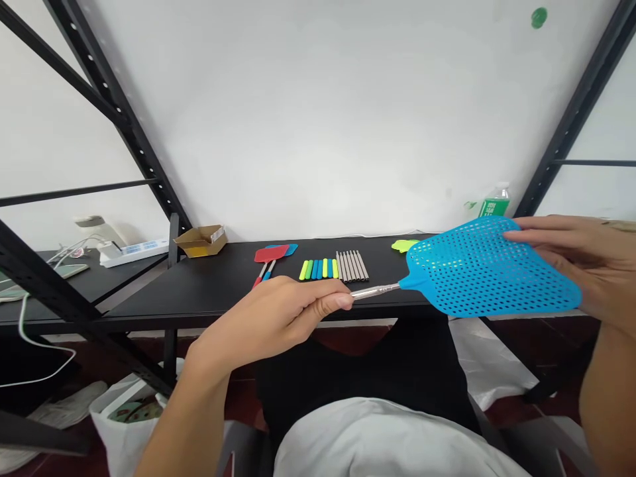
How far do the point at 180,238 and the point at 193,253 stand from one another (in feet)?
0.227

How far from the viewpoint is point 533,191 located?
2.064 feet

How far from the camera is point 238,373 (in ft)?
2.014

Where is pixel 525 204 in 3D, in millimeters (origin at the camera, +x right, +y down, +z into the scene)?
(696, -150, 658)

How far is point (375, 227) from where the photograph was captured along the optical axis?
2.349 feet

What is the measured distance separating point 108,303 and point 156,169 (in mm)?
474

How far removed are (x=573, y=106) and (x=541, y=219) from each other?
678 millimetres

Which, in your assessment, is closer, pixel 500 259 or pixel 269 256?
pixel 500 259

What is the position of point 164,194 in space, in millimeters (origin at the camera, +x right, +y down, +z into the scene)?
(-473, -181, 694)

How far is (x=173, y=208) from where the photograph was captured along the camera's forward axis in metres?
0.720

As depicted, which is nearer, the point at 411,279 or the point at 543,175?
the point at 411,279

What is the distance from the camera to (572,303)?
13.7 centimetres

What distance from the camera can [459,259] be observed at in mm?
174

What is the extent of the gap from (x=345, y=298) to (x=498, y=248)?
0.461ft

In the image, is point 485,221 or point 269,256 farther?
point 269,256

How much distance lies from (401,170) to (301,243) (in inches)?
17.30

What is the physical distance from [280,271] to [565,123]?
0.892 metres

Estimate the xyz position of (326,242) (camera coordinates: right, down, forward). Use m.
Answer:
(0.033, 0.017, 0.723)

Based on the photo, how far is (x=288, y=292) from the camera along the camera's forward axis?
0.567 ft

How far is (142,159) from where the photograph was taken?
61.9 cm

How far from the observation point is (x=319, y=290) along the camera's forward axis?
185mm
